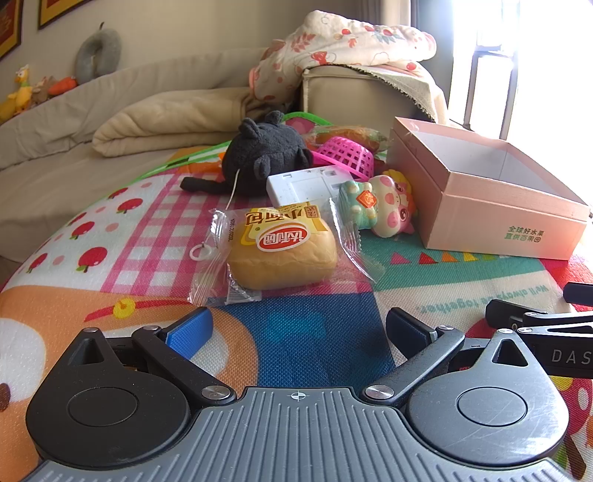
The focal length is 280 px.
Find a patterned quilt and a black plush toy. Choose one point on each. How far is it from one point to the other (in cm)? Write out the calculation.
Patterned quilt: pixel (345, 45), depth ≈ 41.7 cm
Black plush toy: pixel (265, 154), depth ≈ 23.3 cm
Offset in the image plane ≈ 31.8 cm
Depth offset = 41.7 - 23.3 = 18.4 cm
Distance = √(offset in the image plane² + depth offset²) = √(31.8² + 18.4²) = 36.7 cm
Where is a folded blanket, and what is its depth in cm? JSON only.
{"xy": [178, 119], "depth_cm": 56.2}
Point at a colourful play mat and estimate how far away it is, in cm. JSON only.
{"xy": [148, 230], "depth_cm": 22.3}
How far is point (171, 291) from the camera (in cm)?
17.0
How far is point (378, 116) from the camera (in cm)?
40.8
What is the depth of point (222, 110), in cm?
55.7
